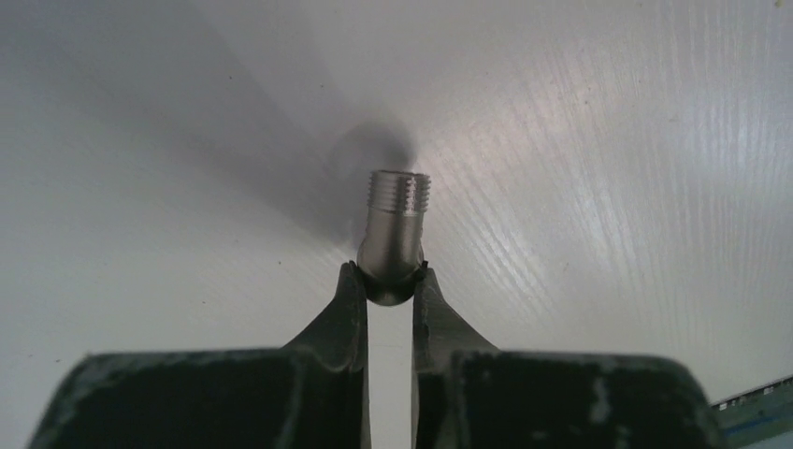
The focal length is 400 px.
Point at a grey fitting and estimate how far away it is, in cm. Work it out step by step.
Position in the image: (389, 252)
Edges: (365, 236), (419, 241)
Size in the image = √((419 − 365)² + (241 − 236)²) = 54 px
Actual size ≈ 1.8 cm
Distance = focal length × actual size ÷ size in the image = 400 × 1.8 ÷ 54 = 13.3 cm
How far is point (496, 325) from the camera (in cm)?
20.4
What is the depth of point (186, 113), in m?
0.113
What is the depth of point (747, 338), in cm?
25.8
